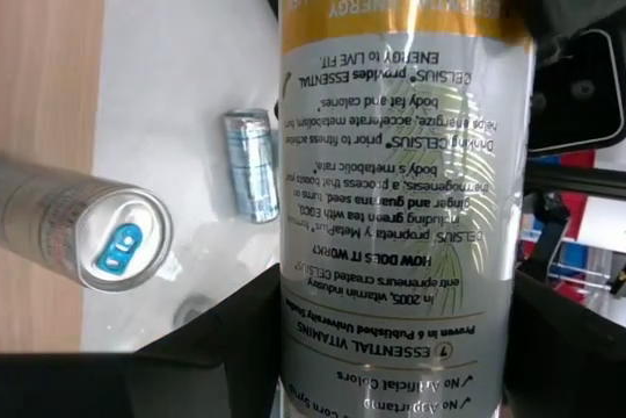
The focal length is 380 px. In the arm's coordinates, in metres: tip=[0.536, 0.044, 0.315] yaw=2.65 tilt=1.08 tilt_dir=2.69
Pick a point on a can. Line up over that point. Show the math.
Can: pixel (409, 70)
Going straight down, the gripper lands at: (108, 213)
Error right in the picture ≈ -0.023 m, after correcting for the viewing angle (in raw pixels, the point is right of the landing spot)
Error up in the picture ≈ 0.056 m
Picture right, in the arm's axes = (cos(yaw), sin(yaw)) = (cos(2.65), sin(2.65)) = (-0.882, 0.472)
Picture up, in the arm's axes = (-sin(yaw), cos(yaw)) = (-0.472, -0.882)
Move = error right × picture right + error up × picture up = -0.023 × (-0.882, 0.472) + 0.056 × (-0.472, -0.882) = (-0.006, -0.060) m
New position = tip + move = (0.536, 0.044) + (-0.006, -0.060) = (0.530, -0.016) m
Length of the move = √((-0.006)² + (-0.060)²) = 0.060 m
Lined up already (within 0.02 m)? 0.060 ≥ 0.02, so no
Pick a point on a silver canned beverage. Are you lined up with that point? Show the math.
Silver canned beverage: pixel (247, 122)
Going straight down, the gripper lands at: (108, 213)
Error right in the picture ≈ 0.237 m
Error up in the picture ≈ 0.019 m
Picture right, in the arm's axes = (cos(yaw), sin(yaw)) = (cos(2.65), sin(2.65)) = (-0.882, 0.472)
Picture up, in the arm's axes = (-sin(yaw), cos(yaw)) = (-0.472, -0.882)
Move = error right × picture right + error up × picture up = 0.237 × (-0.882, 0.472) + 0.019 × (-0.472, -0.882) = (-0.218, 0.095) m
New position = tip + move = (0.536, 0.044) + (-0.218, 0.095) = (0.318, 0.139) m
Length of the move = √((-0.218)² + 0.095²) = 0.238 m
Lined up (within 0.02 m)? 0.238 ≥ 0.02, so no
